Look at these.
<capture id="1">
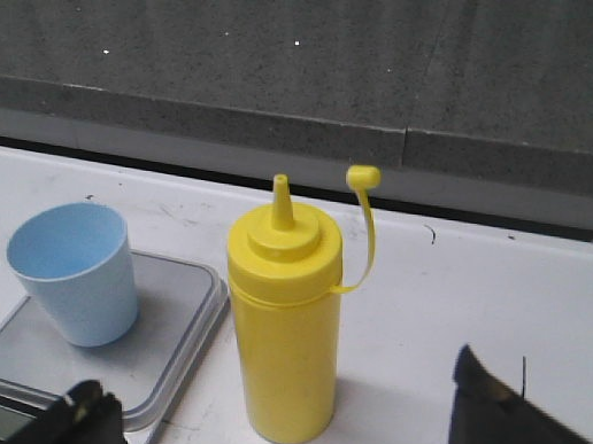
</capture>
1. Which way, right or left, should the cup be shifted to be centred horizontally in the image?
right
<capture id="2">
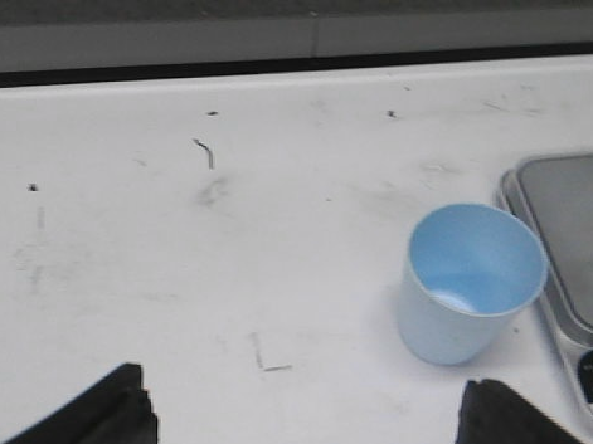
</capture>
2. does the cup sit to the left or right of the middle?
right
